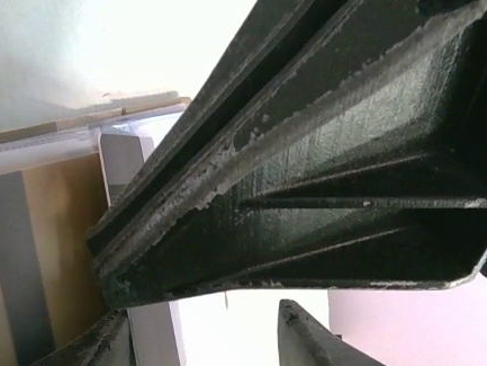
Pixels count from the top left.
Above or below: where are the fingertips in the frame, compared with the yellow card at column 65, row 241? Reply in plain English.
The fingertips appear below the yellow card at column 65, row 241 in the frame.

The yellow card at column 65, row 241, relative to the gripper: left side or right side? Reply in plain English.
Aligning the TCP with the yellow card at column 65, row 241 requires a shift to the left.

